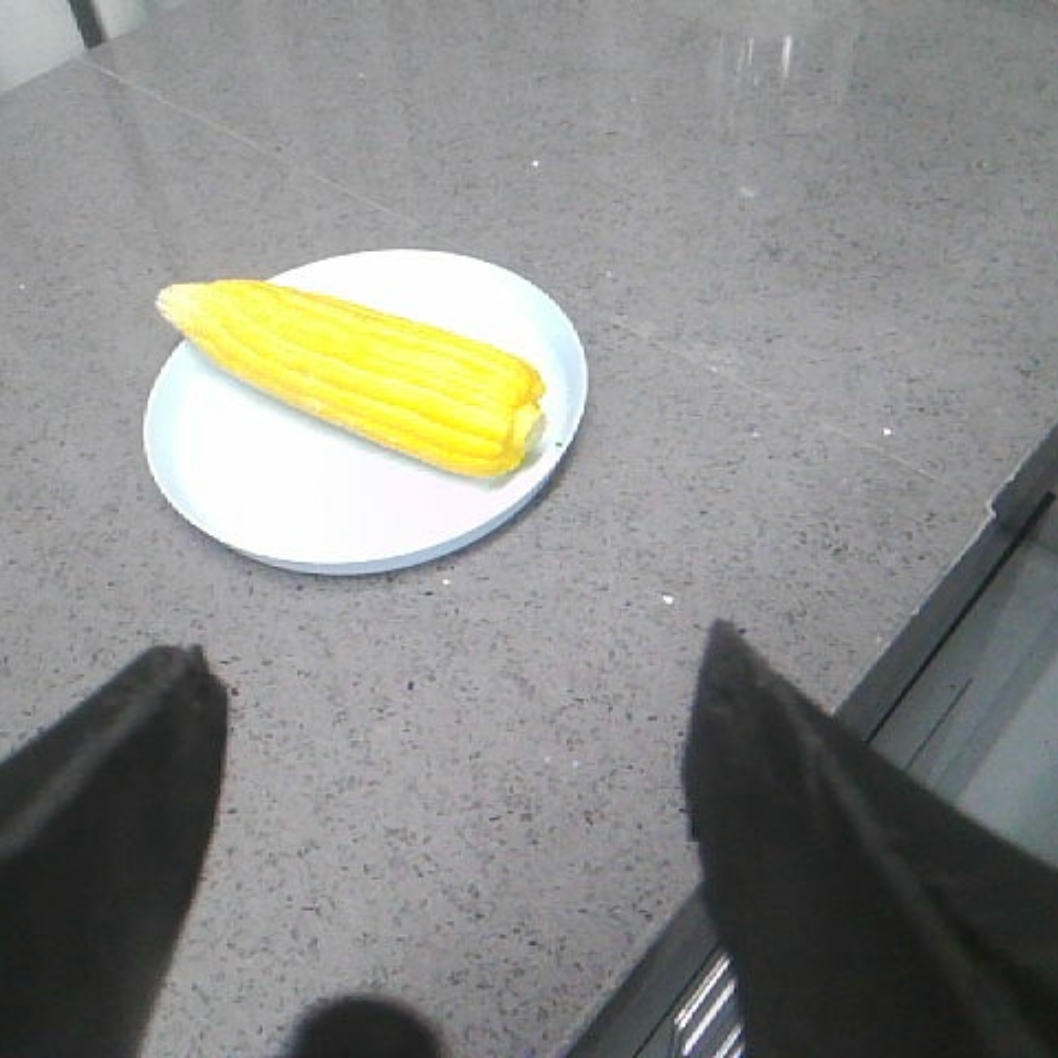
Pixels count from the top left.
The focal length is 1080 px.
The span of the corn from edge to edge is five centimetres.
